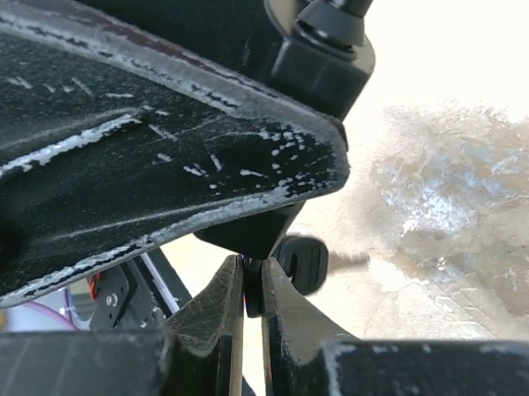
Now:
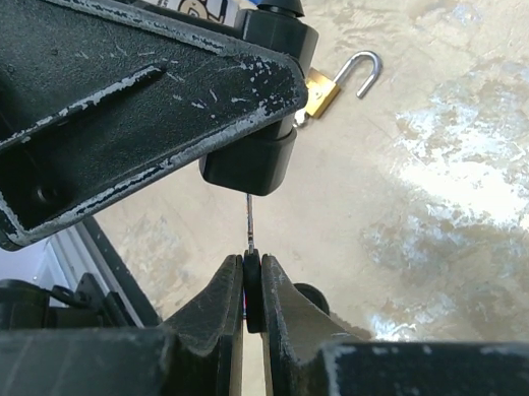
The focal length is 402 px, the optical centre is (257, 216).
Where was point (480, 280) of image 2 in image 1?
[515, 243]
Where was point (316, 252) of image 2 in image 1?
hidden
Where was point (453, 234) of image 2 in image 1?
[489, 181]
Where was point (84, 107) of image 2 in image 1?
moved
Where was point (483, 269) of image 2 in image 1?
[521, 230]
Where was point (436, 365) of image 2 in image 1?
on the gripper
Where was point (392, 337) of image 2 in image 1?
[399, 292]
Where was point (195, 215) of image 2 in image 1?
hidden
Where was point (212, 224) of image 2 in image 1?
hidden
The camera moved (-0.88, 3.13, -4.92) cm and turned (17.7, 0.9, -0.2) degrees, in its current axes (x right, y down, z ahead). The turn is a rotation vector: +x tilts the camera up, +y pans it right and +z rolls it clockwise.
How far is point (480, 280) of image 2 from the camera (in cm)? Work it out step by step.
Match in image 1: (515, 243)
Lens distortion: small
Without the rotation = (515, 243) rotated by (-17.7, -0.9, 0.2) degrees = (524, 375)
Parallax in y = 375 - 280 = 95 px
Pixels from centre = 375 - 216 = 159 px
Depth = (focal length * move down - pixels from centre * move ahead) / parallax = (402 * 3.13 - 159 * (-4.92)) / 95 = (1258.26 - (-782.28)) / 95 = 2040.54 / 95 = 21.5 cm
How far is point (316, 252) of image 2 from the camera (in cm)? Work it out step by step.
Match in image 1: hidden, so can't triangulate
Estimated depth ~ 30.0 cm
